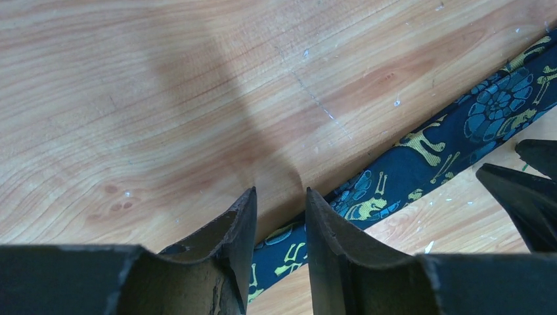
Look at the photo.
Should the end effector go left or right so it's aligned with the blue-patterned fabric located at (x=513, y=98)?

Hmm, right.

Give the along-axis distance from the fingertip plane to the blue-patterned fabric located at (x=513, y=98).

3.7 centimeters along the approach axis.

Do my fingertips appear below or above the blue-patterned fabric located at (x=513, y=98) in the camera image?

In the camera image, the fingertips are below the blue-patterned fabric located at (x=513, y=98).

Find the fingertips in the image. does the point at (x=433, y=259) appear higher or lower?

The point at (x=433, y=259) is lower in the image.

